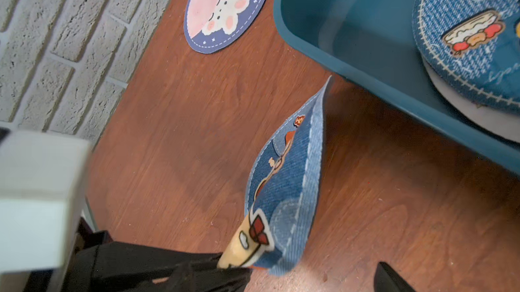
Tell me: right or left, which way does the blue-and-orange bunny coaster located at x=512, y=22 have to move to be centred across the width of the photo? left
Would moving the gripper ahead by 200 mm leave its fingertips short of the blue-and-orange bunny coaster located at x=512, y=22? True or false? false
